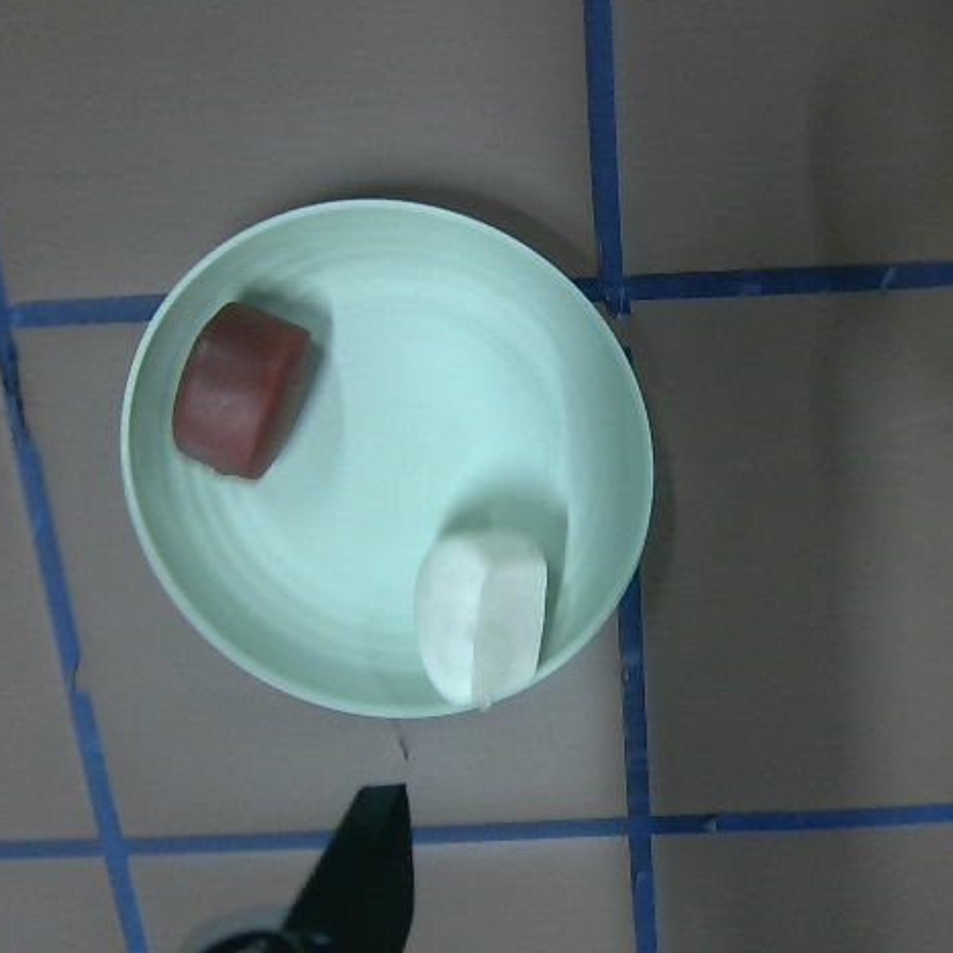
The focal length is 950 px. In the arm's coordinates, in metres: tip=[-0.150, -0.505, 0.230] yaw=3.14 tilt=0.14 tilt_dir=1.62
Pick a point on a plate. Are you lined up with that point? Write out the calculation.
Plate: pixel (476, 400)
Spot straight below the gripper: (650, 481)
Error right in the image ≈ -0.068 m
Error up in the image ≈ 0.029 m
Image right, in the arm's axes = (cos(yaw), sin(yaw)) = (cos(3.14), sin(3.14)) = (-1.000, 0.002)
Image up, in the arm's axes = (-sin(yaw), cos(yaw)) = (-0.002, -1.000)
Move = error right × image right + error up × image up = -0.068 × (-1.000, 0.002) + 0.029 × (-0.002, -1.000) = (0.068, -0.029) m
New position = tip + move = (-0.150, -0.505) + (0.068, -0.029) = (-0.082, -0.534) m
Distance to move = √(0.068² + (-0.029)²) = 0.074 m
Lined up (within 0.02 m)? 0.074 ≥ 0.02, so no
